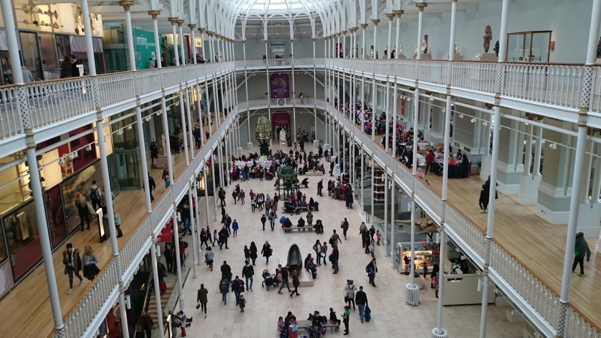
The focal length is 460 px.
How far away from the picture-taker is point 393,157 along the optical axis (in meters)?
18.1

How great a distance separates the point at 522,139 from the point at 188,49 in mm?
24080

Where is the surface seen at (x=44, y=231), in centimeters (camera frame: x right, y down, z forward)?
(-383, 93, 686)

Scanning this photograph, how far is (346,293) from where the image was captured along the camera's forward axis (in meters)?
15.5

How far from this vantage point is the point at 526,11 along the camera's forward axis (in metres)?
15.0

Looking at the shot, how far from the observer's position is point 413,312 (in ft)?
50.2

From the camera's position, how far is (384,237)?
20.1 m

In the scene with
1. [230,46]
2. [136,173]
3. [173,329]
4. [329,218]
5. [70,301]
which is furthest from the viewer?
[230,46]

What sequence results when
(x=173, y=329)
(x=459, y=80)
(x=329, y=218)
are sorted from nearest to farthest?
(x=459, y=80)
(x=173, y=329)
(x=329, y=218)

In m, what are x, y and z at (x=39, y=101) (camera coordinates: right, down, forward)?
(-4.36, -1.13, 7.68)

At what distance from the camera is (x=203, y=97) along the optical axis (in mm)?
38562

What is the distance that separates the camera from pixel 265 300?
16453 millimetres

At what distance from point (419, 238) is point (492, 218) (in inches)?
428

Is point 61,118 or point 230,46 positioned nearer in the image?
point 61,118

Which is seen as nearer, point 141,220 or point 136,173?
point 141,220

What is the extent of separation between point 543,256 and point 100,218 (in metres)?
10.9

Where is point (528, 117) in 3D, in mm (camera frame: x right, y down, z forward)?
(6909, -1558, 13914)

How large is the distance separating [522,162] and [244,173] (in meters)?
20.6

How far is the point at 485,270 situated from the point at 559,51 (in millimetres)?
7166

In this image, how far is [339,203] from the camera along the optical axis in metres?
27.0

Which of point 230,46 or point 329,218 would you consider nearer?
point 329,218

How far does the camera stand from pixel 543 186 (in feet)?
43.4

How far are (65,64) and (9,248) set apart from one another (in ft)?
14.8
